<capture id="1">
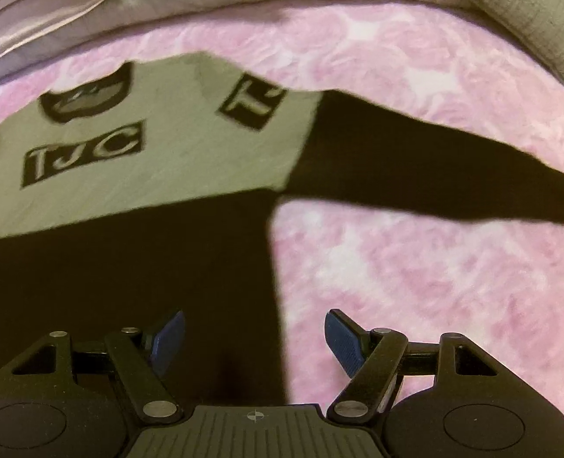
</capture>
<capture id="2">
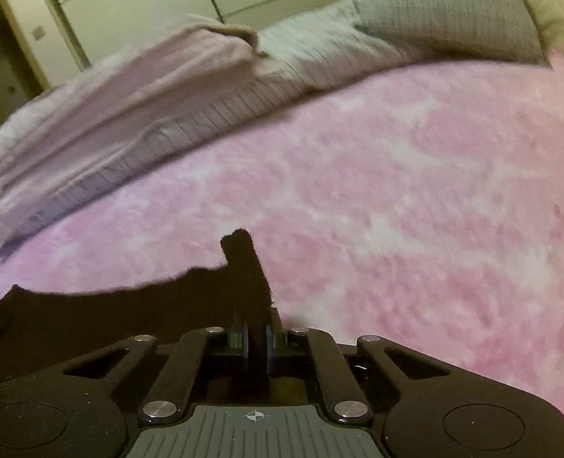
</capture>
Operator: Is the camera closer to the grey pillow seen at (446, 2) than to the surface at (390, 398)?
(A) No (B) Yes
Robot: (A)
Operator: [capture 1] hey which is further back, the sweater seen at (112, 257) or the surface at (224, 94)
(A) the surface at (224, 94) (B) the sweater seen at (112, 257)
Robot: (A)
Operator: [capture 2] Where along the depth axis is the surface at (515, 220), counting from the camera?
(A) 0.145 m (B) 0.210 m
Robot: (B)
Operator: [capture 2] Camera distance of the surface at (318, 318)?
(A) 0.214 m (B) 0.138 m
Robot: (A)
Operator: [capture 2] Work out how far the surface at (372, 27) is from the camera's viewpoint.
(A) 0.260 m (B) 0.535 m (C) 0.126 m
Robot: (B)
